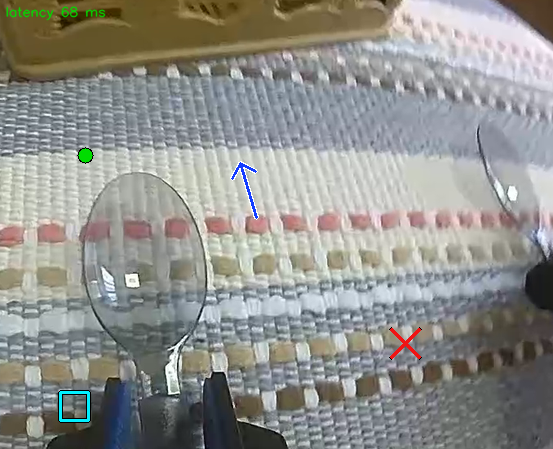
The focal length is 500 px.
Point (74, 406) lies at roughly 4.6 inches from the camera.
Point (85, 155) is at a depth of 6.1 inches.
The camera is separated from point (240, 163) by 6.8 inches.
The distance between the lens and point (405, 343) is 6.3 inches.
